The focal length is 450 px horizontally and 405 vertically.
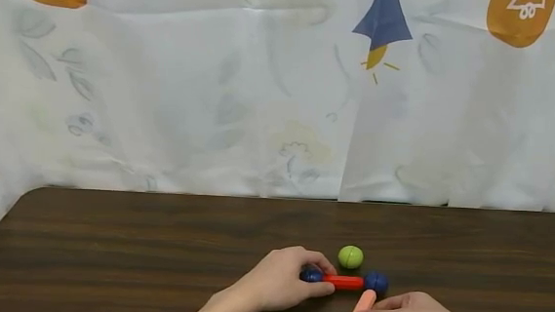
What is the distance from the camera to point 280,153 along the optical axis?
2.303 feet

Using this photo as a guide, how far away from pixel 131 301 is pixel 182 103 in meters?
0.292

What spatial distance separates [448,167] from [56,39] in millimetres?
558

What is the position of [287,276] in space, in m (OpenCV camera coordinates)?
(0.011, 0.151, 0.499)

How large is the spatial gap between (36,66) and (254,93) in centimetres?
27.1

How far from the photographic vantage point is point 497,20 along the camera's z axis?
0.493 m

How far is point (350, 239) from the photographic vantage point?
0.657 metres

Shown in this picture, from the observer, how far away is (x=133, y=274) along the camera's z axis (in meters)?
0.619

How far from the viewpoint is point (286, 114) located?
0.655 m

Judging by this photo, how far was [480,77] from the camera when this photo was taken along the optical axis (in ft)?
1.913

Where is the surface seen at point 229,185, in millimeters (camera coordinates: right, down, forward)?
(-74, 53, 732)

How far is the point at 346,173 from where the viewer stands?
26.83 inches

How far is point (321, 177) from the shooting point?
71.9 centimetres

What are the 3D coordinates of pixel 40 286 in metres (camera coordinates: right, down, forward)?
(-0.296, 0.186, 0.609)

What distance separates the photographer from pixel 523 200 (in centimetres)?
68.8

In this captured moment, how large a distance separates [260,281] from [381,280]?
17.1cm
